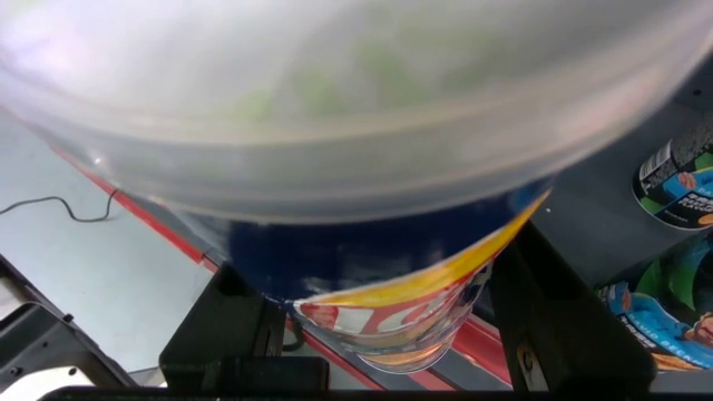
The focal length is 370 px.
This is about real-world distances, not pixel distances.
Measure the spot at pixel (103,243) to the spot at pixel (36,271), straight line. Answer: Around 0.24m.
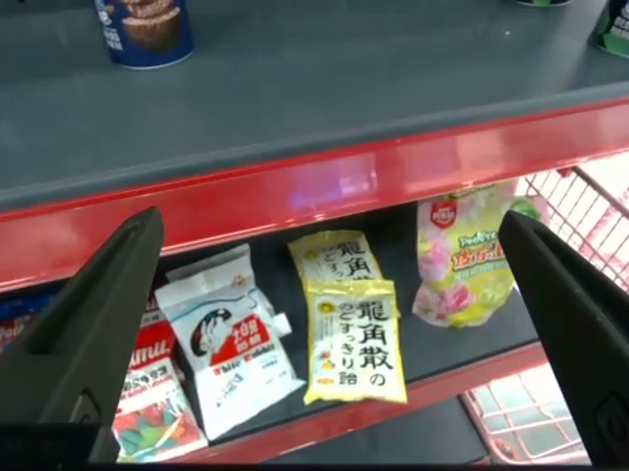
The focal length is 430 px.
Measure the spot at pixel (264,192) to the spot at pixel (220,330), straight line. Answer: Around 0.38m.
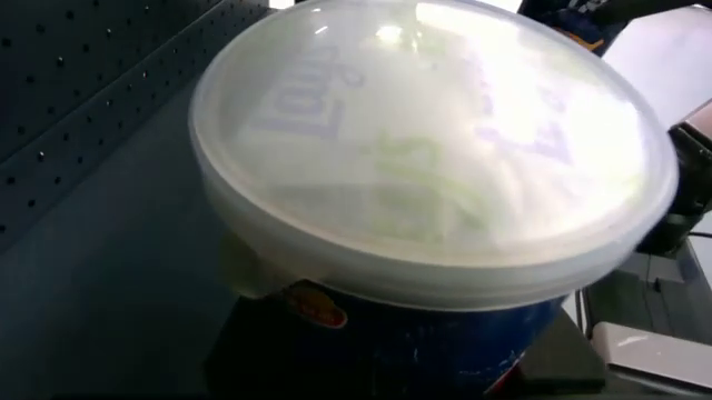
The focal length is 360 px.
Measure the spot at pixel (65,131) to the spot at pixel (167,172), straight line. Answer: Around 0.08m.
